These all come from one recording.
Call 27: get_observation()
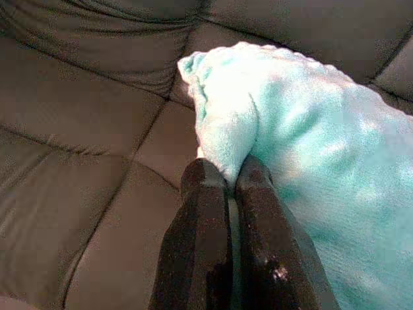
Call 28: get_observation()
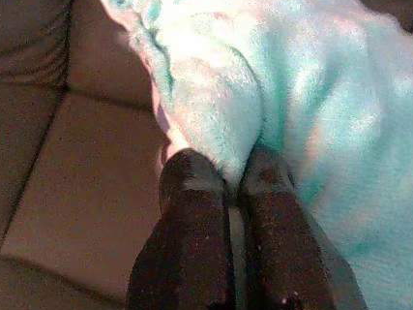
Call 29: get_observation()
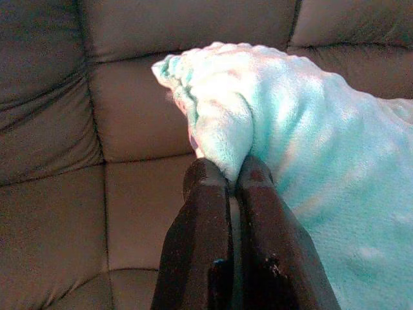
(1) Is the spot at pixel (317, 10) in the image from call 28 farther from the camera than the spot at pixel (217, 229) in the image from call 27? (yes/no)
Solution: Yes
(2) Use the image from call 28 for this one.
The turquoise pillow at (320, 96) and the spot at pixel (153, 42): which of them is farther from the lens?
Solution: spot at pixel (153, 42)
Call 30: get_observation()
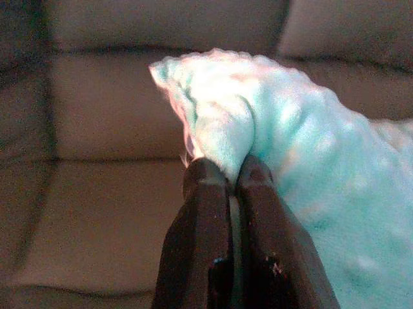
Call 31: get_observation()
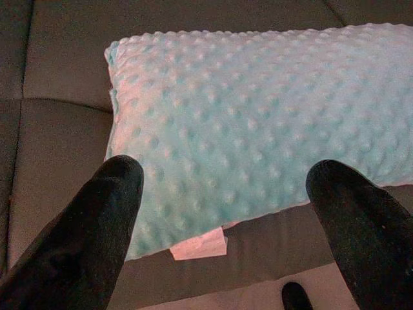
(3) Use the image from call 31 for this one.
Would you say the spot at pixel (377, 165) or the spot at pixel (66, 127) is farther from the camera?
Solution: spot at pixel (66, 127)
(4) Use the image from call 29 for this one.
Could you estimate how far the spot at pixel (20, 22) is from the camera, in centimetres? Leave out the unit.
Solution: 46.3
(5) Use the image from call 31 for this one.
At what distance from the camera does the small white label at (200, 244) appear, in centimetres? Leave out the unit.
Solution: 21.1
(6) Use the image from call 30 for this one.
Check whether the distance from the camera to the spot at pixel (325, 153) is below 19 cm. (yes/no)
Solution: Yes
